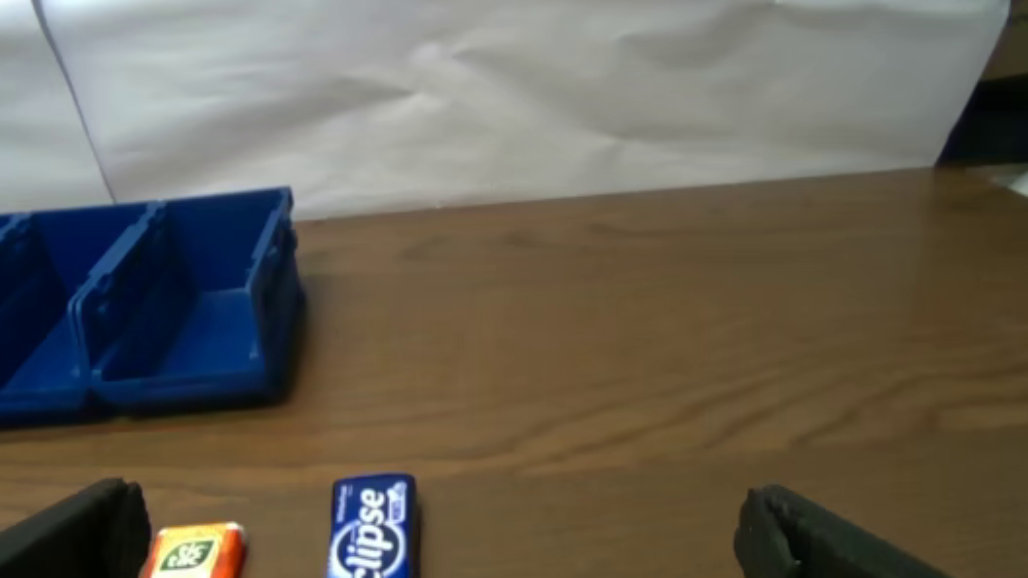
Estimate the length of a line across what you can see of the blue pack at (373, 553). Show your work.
True size ~ 3.5 cm
Endpoints: (330, 553), (415, 553)
Apparent size = 415 - 330 = 85 px
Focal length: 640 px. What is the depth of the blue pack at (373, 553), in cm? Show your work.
Distance from the camera = focal length * true size / apparent size = 640 * 3.5 / 85 = 26.4 cm
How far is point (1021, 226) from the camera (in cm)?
50.9
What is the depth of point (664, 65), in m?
0.54
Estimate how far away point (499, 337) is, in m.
0.43
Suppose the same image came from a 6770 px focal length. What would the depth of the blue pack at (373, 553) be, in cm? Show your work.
Distance from the camera = focal length * true size / apparent size = 6770 * 3.5 / 85 = 278.8 cm
